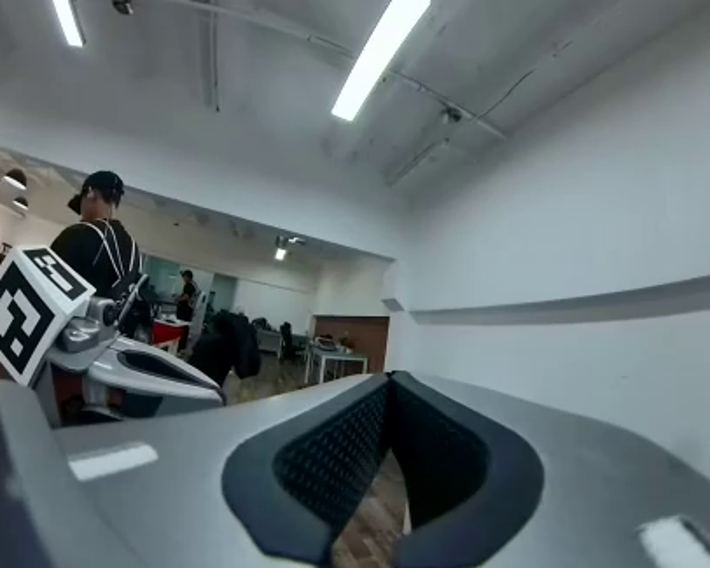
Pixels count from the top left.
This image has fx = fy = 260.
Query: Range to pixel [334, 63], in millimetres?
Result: 1888 millimetres
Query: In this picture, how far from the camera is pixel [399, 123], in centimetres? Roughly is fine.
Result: 248 centimetres
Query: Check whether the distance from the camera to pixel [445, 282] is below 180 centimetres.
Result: No
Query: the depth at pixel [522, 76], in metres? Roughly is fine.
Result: 1.33 metres
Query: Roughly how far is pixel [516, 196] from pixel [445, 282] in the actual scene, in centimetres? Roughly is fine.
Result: 114 centimetres
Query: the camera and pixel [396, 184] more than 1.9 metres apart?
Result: Yes
